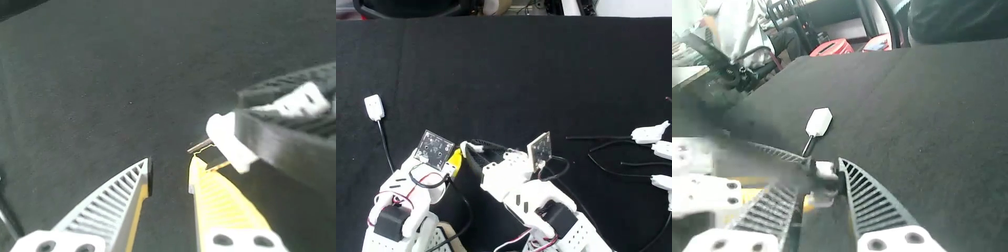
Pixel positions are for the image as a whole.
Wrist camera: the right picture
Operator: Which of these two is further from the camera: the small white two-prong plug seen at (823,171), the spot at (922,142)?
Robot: spot at (922,142)
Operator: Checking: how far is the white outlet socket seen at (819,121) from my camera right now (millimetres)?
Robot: 358
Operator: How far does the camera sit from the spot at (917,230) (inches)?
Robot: 3.0
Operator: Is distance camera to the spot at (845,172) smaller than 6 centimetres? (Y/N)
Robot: N
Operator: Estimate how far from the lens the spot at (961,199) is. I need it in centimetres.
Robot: 20.7
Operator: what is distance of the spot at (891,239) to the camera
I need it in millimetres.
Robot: 75
